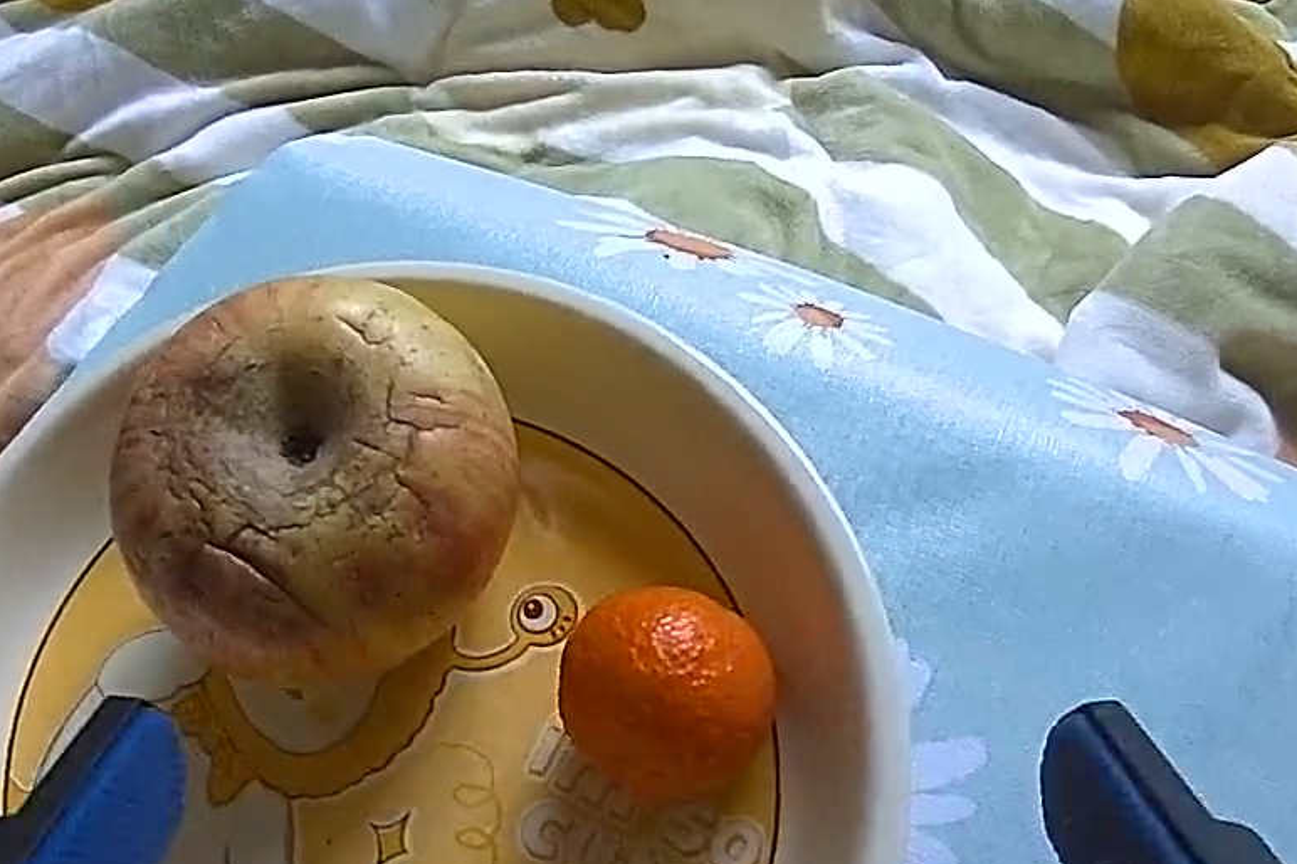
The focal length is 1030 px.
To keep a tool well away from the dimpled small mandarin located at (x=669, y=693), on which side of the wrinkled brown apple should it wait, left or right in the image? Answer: left
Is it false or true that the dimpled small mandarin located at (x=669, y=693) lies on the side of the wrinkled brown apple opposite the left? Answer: true
